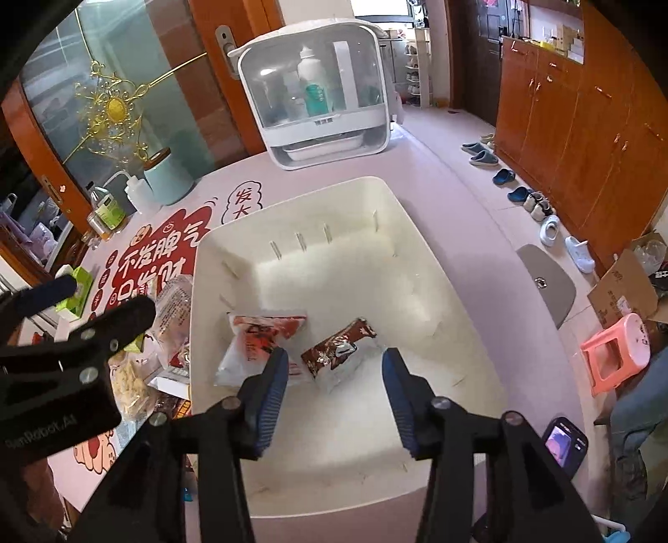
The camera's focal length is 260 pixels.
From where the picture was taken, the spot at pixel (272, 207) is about 295 millimeters away.
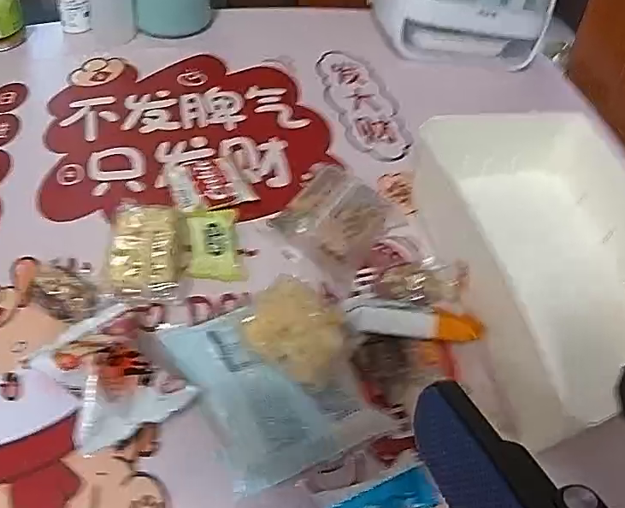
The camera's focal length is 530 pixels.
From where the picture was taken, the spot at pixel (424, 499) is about 349 millimeters away.
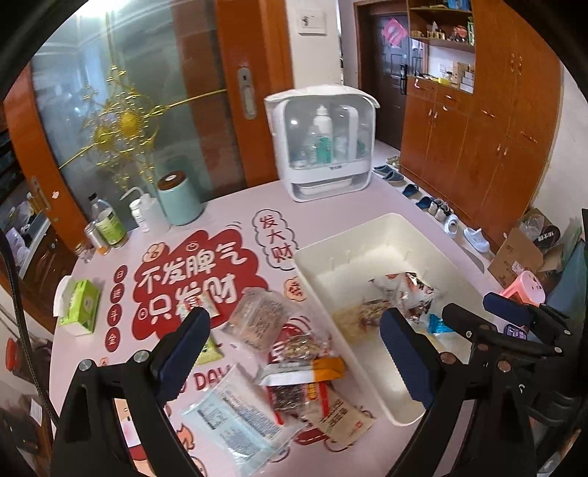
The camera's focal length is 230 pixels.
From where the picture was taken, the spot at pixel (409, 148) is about 1844 millimeters away.
